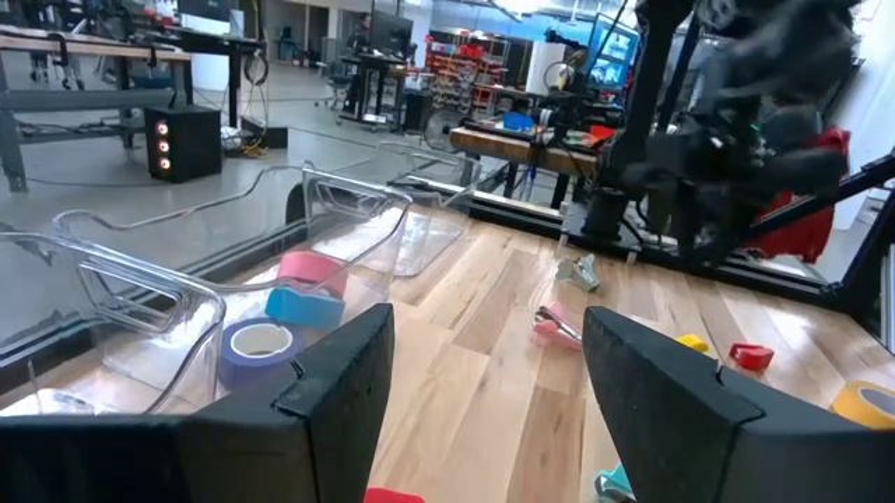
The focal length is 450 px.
**Drawing a vertical divider line midway between the blue tape roll at pixel [299, 308] and the pink stapler remover, which side of it is the pink stapler remover on, right or left?**
right

**Does moving the pink stapler remover leftward, as the camera sees it, eat into the gap between it and the blue tape roll at pixel [299, 308]?**
yes

**Would taping a card over the left half of the image leave the purple tape roll at pixel [262, 343] mostly uncovered?**
no

